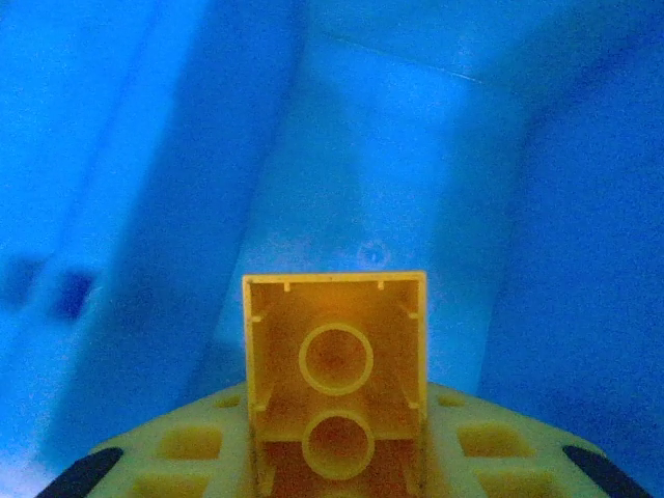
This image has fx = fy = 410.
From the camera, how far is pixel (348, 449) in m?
0.075
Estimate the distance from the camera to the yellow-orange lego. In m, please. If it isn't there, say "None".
0.081
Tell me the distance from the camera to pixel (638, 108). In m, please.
0.139
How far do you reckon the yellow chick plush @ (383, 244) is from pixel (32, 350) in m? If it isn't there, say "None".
None
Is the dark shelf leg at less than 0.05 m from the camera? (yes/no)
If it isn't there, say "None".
None
